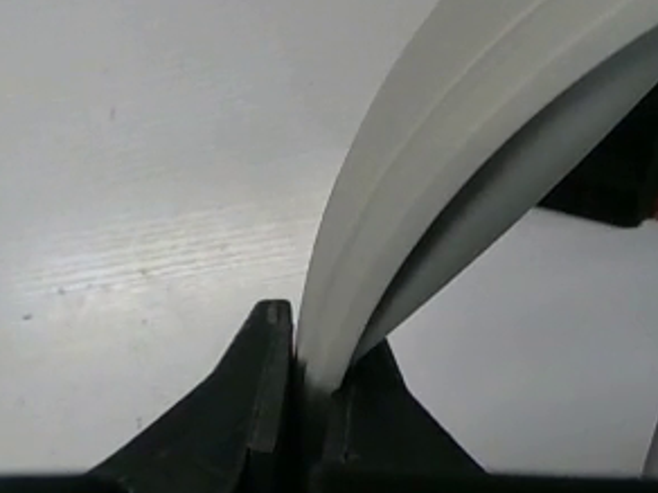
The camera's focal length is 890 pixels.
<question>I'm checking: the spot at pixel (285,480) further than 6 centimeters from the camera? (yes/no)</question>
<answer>yes</answer>
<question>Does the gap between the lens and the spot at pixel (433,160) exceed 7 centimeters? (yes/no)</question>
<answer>yes</answer>
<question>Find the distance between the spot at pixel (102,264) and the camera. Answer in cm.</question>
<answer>53.5</answer>
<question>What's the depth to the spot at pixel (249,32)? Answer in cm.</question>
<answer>53.3</answer>
